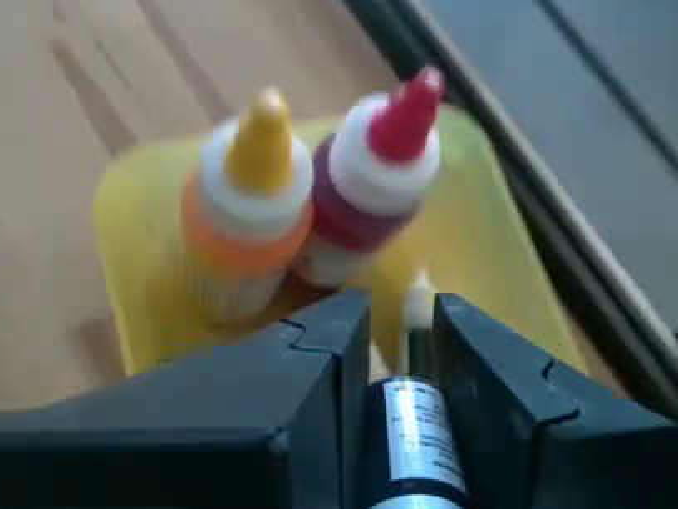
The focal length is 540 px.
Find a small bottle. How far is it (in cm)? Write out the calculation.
Position in the image: (243, 205)
Endpoints: (181, 206), (311, 206)
Size in the image = 311 − 181 = 130 px
Real size ≈ 3.2 cm
Depth = focal length × real size ÷ size in the image = 540 × 3.2 ÷ 130 = 13.3 cm
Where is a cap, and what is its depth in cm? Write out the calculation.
Position in the image: (399, 128)
Endpoints: (388, 160), (422, 68)
Size in the image = √((422 − 388)² + (160 − 68)²) = 98 px
Real size ≈ 2.4 cm
Depth = focal length × real size ÷ size in the image = 540 × 2.4 ÷ 98 = 13.2 cm
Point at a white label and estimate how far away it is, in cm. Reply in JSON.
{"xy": [417, 420], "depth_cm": 8.4}
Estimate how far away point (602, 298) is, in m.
0.246
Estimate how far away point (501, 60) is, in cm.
154.1
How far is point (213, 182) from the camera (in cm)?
12.1
